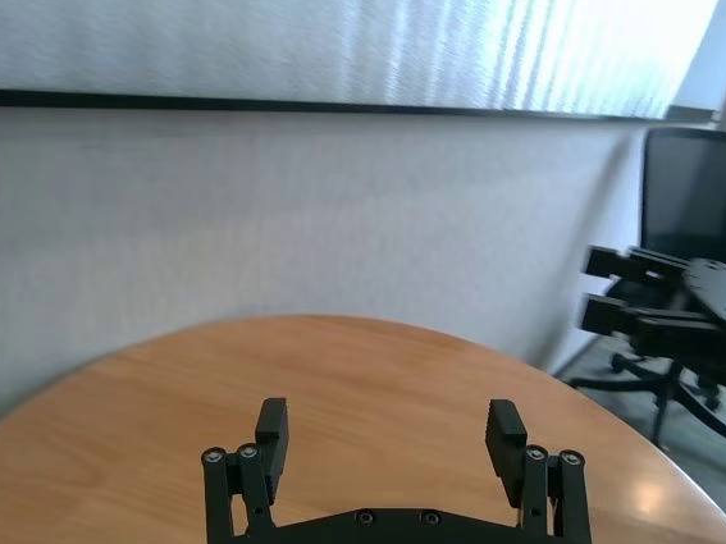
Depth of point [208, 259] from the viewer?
554mm, roughly.
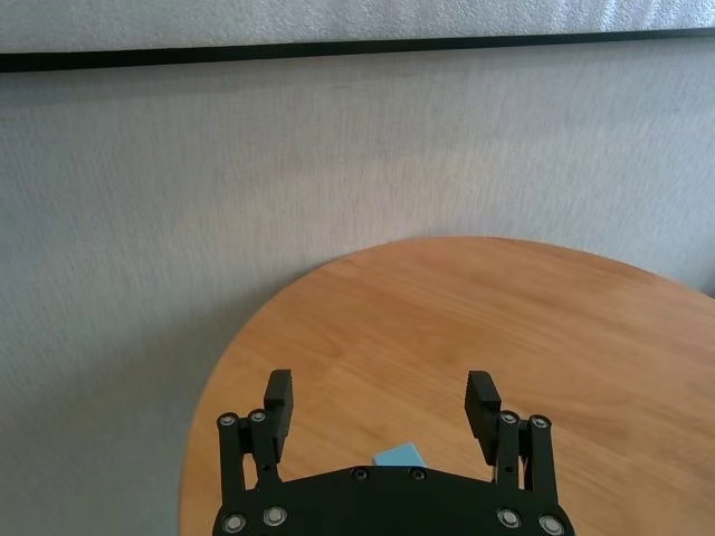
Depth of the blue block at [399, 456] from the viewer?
297mm, roughly.
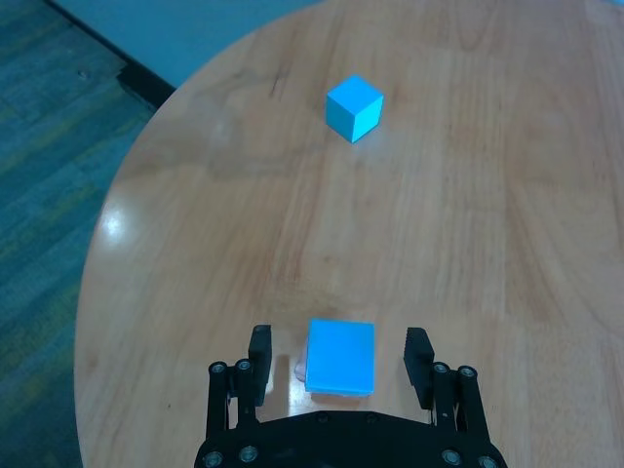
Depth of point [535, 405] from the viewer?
216mm, roughly.
